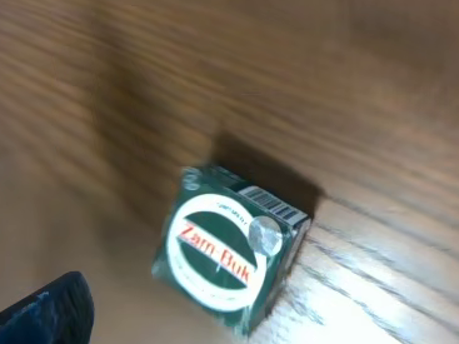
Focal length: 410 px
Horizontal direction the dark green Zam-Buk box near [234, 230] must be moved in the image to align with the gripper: right.
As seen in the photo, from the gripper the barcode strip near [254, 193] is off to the left.
